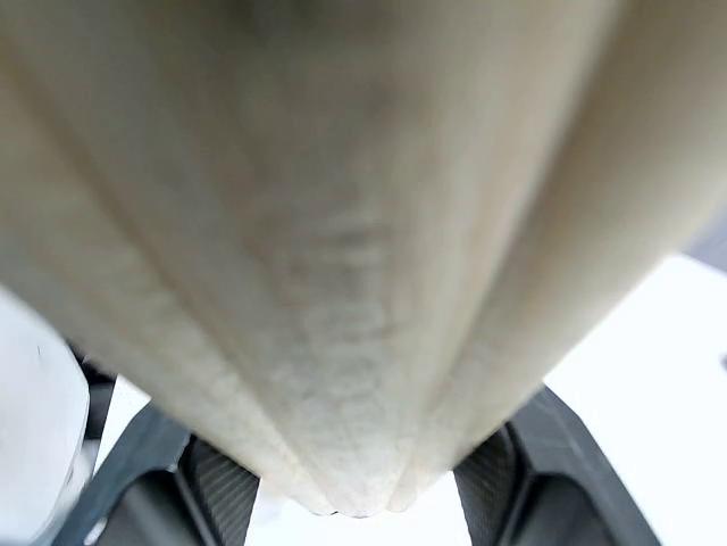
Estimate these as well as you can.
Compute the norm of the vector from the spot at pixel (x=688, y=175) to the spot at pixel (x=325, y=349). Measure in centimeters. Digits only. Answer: 4.7
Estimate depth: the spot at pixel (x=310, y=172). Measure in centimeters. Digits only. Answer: 3.6
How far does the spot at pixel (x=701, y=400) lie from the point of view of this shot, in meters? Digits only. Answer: 0.280
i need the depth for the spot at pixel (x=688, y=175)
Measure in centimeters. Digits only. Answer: 3.7
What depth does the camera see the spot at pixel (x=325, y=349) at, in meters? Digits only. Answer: 0.049
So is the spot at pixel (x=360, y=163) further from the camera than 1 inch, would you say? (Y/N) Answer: Y.
